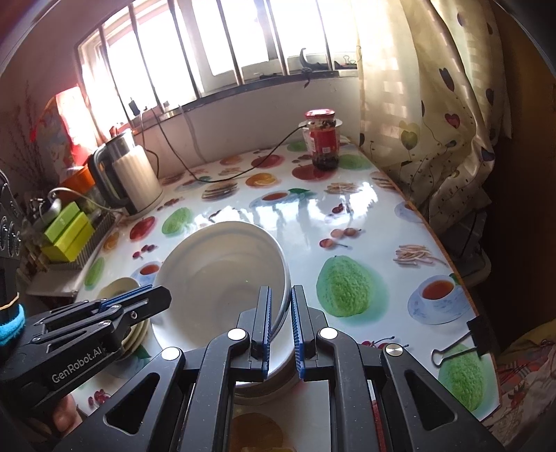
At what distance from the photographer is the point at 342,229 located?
1.064ft

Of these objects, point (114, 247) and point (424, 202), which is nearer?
point (114, 247)

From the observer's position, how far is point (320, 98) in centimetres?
54.7

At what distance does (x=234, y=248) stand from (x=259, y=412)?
0.561 ft

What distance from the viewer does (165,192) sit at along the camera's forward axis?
0.590m

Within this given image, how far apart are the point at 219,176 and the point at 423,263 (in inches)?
20.83

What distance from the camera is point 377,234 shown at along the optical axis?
29.9cm

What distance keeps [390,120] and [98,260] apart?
0.843 m

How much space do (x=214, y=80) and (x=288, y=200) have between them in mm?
528

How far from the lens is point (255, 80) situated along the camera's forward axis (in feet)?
1.734

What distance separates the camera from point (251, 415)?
16.0 cm

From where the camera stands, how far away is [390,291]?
23.1 cm

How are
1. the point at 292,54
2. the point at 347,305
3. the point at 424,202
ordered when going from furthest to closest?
the point at 292,54
the point at 424,202
the point at 347,305

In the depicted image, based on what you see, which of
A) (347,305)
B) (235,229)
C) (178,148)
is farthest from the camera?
(178,148)

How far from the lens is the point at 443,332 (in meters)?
0.171

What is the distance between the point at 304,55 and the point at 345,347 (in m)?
0.758

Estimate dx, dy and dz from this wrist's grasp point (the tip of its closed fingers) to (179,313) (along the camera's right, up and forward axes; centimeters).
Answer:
(-8.0, -2.6, 2.3)

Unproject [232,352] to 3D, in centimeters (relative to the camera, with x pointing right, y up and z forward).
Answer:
(-1.7, -4.4, 7.0)

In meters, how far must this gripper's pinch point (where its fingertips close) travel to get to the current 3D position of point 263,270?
0.029

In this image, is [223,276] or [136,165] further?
[136,165]

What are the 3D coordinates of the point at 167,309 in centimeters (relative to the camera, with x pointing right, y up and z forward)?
(-8.8, -5.9, 14.7)

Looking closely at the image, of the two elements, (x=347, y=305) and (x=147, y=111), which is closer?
(x=347, y=305)

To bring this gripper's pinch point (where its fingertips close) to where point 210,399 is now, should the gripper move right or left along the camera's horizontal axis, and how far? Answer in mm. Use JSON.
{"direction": "left", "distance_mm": 20}

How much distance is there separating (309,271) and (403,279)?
127mm

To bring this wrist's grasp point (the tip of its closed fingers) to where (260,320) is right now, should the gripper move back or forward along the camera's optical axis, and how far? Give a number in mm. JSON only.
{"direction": "back", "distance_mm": 39}

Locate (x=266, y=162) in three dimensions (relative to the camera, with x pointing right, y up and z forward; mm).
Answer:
(-31, 204, 568)

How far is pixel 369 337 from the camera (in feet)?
0.652
